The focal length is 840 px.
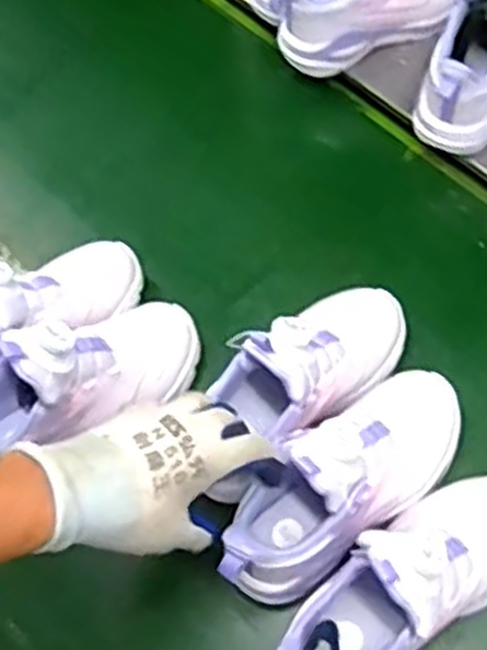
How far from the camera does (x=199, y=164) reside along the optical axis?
846 mm

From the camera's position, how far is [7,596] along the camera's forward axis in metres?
0.64

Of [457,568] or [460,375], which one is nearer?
[457,568]

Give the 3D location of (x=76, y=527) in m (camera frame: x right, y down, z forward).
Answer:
(-0.092, 0.113, 0.471)

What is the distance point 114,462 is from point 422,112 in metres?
0.44

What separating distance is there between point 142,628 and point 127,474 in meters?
0.20

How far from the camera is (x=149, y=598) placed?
0.65 metres

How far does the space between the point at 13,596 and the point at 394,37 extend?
606mm

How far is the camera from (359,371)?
0.66 metres

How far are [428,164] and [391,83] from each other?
0.308 feet

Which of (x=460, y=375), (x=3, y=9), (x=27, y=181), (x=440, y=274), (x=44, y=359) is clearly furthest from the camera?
(x=3, y=9)

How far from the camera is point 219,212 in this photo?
81.1cm

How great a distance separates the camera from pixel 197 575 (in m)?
0.65

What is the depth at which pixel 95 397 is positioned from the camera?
0.65 metres

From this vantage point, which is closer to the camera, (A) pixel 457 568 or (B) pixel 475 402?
(A) pixel 457 568

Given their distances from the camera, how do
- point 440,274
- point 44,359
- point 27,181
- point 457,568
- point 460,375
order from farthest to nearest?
1. point 27,181
2. point 440,274
3. point 460,375
4. point 44,359
5. point 457,568

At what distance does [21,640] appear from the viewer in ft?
2.07

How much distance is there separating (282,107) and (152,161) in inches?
5.95

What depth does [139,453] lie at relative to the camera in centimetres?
50.2

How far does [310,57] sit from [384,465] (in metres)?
0.42

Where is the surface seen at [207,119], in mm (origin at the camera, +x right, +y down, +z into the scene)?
(-35, -211, 881)

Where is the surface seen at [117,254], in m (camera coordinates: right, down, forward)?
(-0.108, -0.061, 0.750)

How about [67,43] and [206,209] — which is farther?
[67,43]
